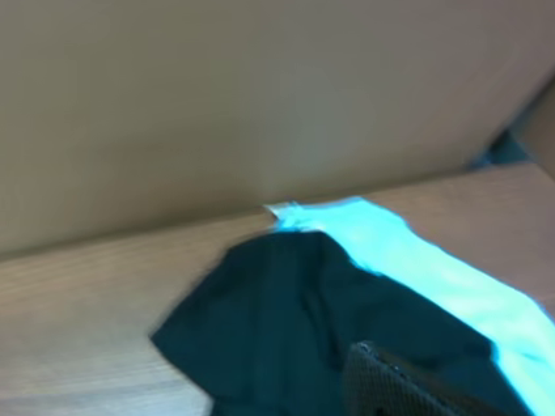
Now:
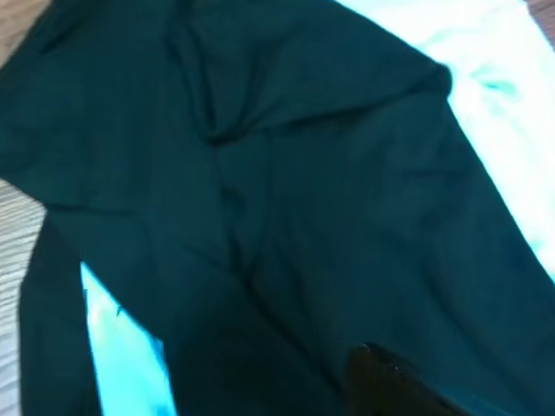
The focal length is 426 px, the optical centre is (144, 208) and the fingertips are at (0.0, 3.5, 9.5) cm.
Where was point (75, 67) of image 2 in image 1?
[240, 306]
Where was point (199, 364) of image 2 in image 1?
out of view
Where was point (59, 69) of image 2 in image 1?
[228, 306]
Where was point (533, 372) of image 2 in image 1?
out of view
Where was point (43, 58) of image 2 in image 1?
[216, 297]
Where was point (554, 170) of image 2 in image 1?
out of view
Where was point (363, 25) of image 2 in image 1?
[430, 305]
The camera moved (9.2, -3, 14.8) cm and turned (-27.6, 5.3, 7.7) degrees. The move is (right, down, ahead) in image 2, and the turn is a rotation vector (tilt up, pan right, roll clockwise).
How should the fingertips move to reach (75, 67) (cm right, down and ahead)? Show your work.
In image 1: (240, 306)
Lens distortion: small
With the camera's turn undone = (240, 306) rotated by (27.6, -5.3, -7.7) degrees = (198, 86)
Parallax in x = 198 - 75 = 123 px
Pixels from centre = 198 - 144 = 54 px
Depth = (focal length × move right - pixels from centre × move ahead) / parallax = (426 × 9.2 - 54 × 14.8) / 123 = (3919.2 - 799.2) / 123 = 3120 / 123 = 25.4 cm
Right of the camera = (x - centre x) × depth / focal length = (75 - 144) × 25.4 / 426 = -4.1 cm
Down from the camera = (y - centre y) × depth / focal length = (67 - 208) × 25.4 / 426 = -8.4 cm
From the fingertips = (right, down, depth) - fingertips = (-4.1, -8.4, 25.4) - (0.0, 3.5, 9.5) = (-4.1, -11.9, 15.9) cm
Between the fingers? no
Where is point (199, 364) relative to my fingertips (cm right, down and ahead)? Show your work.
In image 1: out of view, so can't triangulate
Depth by eye ≈ 22.4 cm
Right of the camera = (x - centre x) × depth / focal length = (199 - 144) × 22.4 / 426 = 2.9 cm
Down from the camera = (y - centre y) × depth / focal length = (364 - 208) × 22.4 / 426 = 8.2 cm
From the fingertips = (right, down, depth) - fingertips = (2.9, 8.2, 22.4) - (0.0, 3.5, 9.5) = (2.9, 4.7, 12.9) cm
Between the fingers? no
